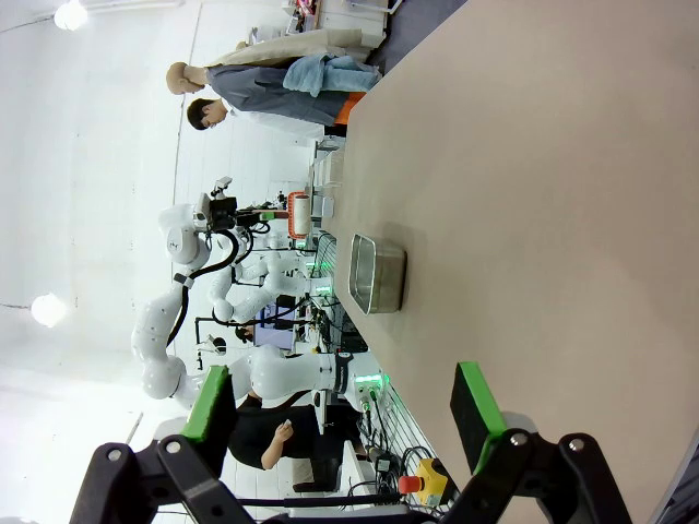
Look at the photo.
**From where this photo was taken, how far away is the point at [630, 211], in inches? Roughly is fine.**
About 9 in.

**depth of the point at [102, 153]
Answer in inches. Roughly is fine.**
About 161 in.

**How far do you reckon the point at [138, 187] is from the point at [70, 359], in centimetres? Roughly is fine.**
About 235 cm.

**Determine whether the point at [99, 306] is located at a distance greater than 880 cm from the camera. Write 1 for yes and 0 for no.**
0

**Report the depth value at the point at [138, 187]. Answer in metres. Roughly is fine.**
About 4.32 m.

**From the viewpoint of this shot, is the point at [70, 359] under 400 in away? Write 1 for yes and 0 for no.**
1

